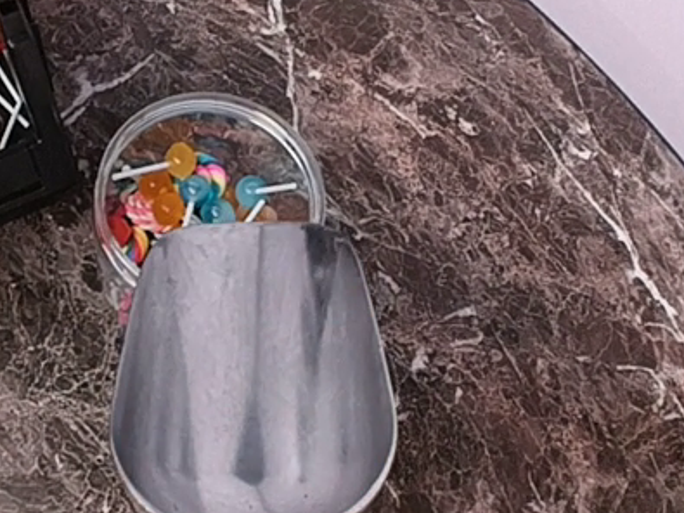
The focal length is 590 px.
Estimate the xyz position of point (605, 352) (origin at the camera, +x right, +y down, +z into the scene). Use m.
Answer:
(0.182, 0.064, 0.378)

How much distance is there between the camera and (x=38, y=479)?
0.766ft

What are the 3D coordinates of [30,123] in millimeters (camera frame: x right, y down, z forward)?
(-112, -49, 190)

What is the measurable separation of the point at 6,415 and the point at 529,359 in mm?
294

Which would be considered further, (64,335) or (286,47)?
(286,47)

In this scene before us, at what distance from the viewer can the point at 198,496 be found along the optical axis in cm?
10.4

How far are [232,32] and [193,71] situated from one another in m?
0.042

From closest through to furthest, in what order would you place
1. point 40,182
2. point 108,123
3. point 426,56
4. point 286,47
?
point 40,182 → point 108,123 → point 286,47 → point 426,56

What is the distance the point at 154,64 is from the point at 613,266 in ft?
1.112

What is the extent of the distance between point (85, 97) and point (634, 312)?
15.45 inches

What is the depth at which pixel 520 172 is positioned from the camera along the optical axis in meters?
0.397

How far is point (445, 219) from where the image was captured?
0.360 m

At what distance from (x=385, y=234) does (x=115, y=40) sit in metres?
0.196

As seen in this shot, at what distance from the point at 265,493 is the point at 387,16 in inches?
14.41

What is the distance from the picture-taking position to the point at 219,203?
25.3 centimetres

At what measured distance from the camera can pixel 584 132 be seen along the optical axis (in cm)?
43.9

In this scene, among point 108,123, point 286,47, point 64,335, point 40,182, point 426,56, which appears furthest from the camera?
point 426,56

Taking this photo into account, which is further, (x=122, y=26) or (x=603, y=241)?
(x=603, y=241)

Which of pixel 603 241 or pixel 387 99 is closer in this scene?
pixel 387 99

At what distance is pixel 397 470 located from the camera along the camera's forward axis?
0.300 m

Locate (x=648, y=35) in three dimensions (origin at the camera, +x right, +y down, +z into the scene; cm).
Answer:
(27.1, -18.8, 44.8)

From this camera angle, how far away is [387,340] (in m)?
0.320

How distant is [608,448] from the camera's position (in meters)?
0.357
